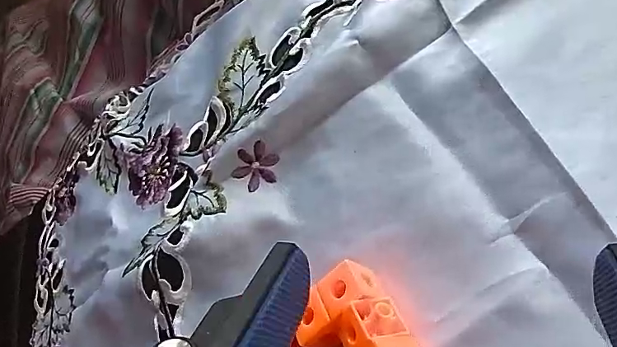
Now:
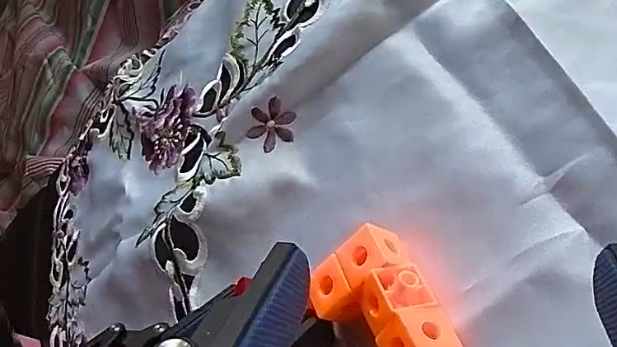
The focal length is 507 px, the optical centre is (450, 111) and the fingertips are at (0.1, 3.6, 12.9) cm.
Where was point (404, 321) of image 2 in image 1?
out of view
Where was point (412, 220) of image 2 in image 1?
[387, 257]
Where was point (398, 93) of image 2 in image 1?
[375, 140]
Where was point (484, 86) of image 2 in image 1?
[455, 134]
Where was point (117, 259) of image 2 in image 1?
[103, 288]
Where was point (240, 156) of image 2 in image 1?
[226, 194]
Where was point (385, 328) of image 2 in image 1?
out of view
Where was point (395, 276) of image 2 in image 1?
[371, 307]
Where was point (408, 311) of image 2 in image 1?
[383, 339]
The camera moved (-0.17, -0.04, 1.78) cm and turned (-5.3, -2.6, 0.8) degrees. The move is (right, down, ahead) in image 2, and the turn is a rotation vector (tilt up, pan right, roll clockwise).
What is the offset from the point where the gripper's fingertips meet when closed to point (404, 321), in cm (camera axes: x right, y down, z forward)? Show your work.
In image 1: out of view, so can't triangulate
Depth by eye ~ 16.2 cm
Right of the camera ~ -1.6 cm
Down from the camera ~ 7.2 cm
From the fingertips = (right, down, depth) - fingertips = (-1.6, 7.2, 16.2) - (0.1, 3.6, 12.9) = (-1.7, 3.6, 3.3) cm
Between the fingers? no
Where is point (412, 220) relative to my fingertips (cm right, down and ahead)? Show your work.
In image 1: (387, 257)
Lens distortion: too large to triangulate
Depth by eye ~ 20.7 cm
Right of the camera = (x - centre x) * depth / focal length = (412 - 450) * 20.7 / 507 = -1.6 cm
Down from the camera = (y - centre y) * depth / focal length = (220 - 111) * 20.7 / 507 = 4.5 cm
From the fingertips = (right, down, depth) - fingertips = (-1.6, 4.5, 20.7) - (0.1, 3.6, 12.9) = (-1.7, 0.9, 7.8) cm
Between the fingers? no
